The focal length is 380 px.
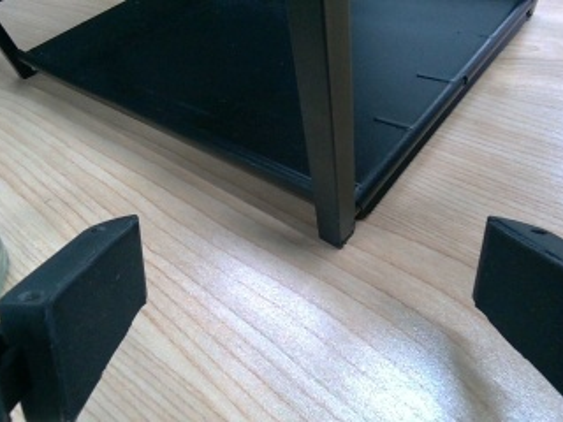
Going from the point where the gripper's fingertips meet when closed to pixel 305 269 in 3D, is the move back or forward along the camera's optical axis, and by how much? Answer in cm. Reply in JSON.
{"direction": "forward", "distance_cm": 2.6}

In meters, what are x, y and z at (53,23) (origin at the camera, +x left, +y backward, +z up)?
(0.223, -0.368, 0.183)

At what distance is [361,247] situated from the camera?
0.142 m

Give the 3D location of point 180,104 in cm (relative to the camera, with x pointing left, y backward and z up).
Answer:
(5.4, -20.2, 5.7)

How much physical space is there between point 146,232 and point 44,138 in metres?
0.122

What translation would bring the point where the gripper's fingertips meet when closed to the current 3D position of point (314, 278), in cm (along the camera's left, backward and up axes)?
(-0.4, -2.4, -1.8)

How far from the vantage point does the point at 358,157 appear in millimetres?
155

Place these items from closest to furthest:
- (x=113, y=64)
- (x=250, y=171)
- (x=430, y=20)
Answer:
(x=250, y=171) → (x=430, y=20) → (x=113, y=64)

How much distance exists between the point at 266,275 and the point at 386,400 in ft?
0.185

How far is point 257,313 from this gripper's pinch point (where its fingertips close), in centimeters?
3.7

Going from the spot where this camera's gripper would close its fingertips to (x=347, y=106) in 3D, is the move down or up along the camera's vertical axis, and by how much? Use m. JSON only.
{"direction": "up", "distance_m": 0.034}

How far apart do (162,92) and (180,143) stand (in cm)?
3.4

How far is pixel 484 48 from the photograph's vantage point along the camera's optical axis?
194 mm

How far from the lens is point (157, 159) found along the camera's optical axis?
7.79 inches

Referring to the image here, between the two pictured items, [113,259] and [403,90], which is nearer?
[113,259]

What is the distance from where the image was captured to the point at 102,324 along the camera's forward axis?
75 millimetres

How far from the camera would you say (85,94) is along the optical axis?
0.241 meters

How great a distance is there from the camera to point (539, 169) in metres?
0.153

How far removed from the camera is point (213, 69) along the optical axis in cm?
22.2

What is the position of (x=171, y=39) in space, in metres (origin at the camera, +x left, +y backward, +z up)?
(0.075, -0.260, 0.118)

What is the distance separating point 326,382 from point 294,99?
0.131 meters

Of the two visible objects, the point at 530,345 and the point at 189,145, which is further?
the point at 189,145

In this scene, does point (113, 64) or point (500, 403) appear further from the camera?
point (113, 64)

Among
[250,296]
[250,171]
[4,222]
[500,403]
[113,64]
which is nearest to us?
[500,403]

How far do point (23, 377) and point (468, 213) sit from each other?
0.142 metres

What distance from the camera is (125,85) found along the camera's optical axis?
0.227 m

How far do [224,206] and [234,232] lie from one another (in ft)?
0.054
